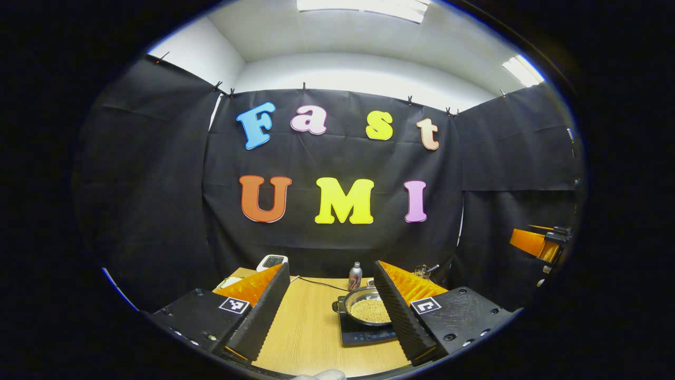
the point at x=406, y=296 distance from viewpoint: 3.1 inches
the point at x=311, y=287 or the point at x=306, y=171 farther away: the point at x=306, y=171
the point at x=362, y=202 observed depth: 37.4 inches
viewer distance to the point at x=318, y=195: 36.4 inches
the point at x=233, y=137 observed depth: 33.1 inches
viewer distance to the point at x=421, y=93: 39.7 inches
